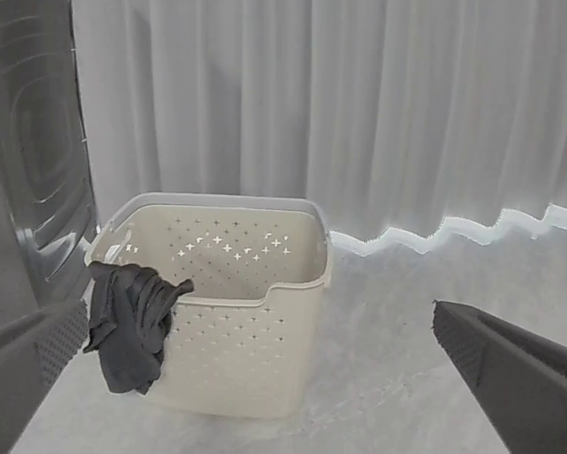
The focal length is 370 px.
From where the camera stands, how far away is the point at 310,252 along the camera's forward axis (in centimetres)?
75.8

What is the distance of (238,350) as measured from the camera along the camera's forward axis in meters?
0.607

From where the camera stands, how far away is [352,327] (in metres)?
0.939

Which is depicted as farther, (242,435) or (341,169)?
(341,169)

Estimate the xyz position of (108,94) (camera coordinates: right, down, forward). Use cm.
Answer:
(-48.5, -34.7, 91.0)

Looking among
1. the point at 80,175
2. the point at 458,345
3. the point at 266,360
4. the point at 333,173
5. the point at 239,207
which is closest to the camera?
the point at 458,345

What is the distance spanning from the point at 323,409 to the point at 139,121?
854mm

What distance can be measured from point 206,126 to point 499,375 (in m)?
0.990

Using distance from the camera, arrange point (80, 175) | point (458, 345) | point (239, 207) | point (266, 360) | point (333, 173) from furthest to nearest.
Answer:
point (333, 173) > point (80, 175) > point (239, 207) > point (266, 360) > point (458, 345)

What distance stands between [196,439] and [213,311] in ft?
1.019

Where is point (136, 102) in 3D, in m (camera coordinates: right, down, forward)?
(-0.416, -0.336, 0.952)

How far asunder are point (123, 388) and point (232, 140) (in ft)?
2.199

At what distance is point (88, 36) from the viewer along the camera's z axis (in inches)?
31.42

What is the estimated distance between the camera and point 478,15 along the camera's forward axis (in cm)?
85.0

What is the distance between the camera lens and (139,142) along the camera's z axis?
1.016 m

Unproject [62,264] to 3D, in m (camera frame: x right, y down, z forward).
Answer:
(-0.528, 0.115, 0.830)

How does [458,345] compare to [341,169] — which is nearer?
[458,345]

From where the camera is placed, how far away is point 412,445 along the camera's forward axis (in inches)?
26.44

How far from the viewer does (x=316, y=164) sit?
3.369 ft

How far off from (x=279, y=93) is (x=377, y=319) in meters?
0.636

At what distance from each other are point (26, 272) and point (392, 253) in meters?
1.012

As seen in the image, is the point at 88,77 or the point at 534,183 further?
the point at 534,183

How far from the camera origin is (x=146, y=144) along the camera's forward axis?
40.25 inches
